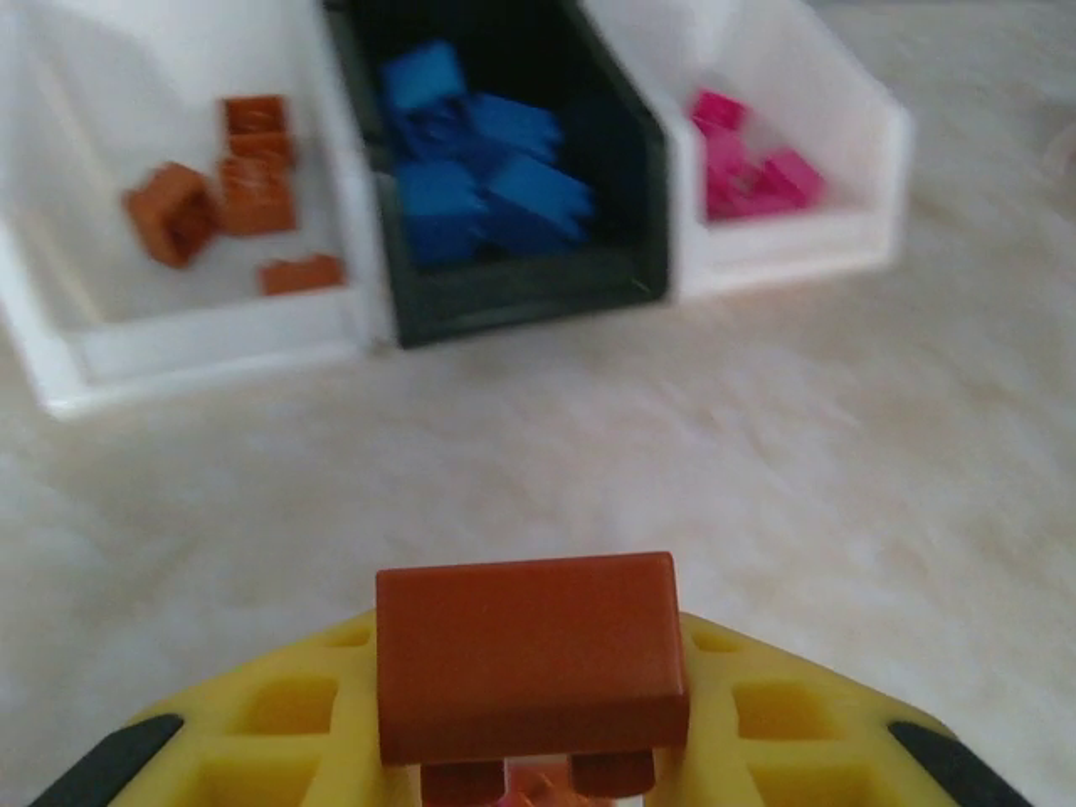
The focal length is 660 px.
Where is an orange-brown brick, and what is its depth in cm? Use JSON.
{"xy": [174, 210], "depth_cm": 27.4}
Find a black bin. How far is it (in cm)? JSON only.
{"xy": [532, 51], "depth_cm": 34.0}
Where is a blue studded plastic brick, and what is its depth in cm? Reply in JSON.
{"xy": [443, 205], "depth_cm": 28.8}
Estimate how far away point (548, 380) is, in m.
0.291
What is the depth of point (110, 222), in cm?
29.9
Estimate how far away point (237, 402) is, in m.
0.266
